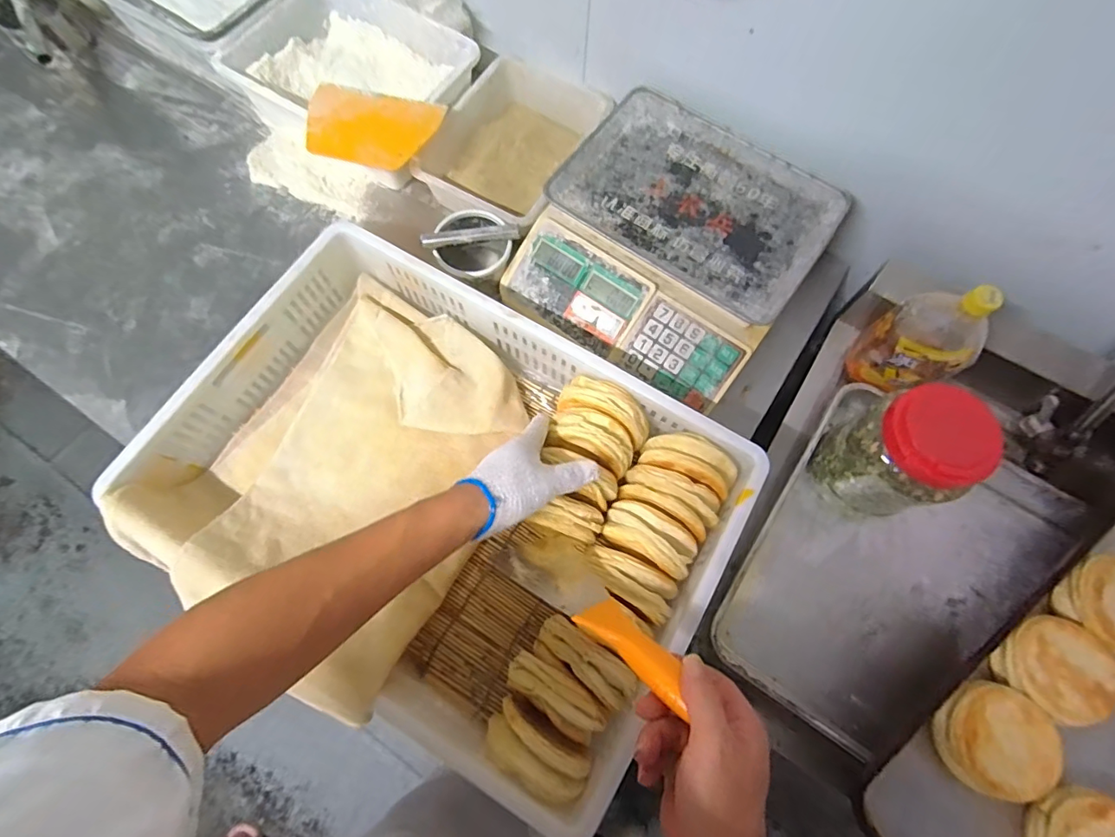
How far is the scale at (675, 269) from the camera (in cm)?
66.6
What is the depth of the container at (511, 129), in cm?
76.2
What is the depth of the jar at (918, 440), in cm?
57.2
